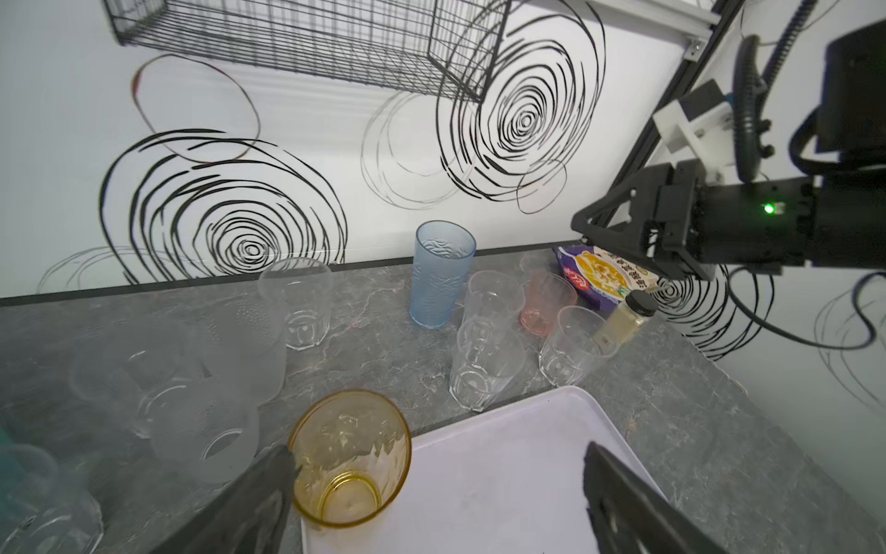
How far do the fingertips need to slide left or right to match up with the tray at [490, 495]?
Right: 57 mm

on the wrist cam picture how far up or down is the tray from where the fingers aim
Down: 256 mm

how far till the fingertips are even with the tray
141 mm

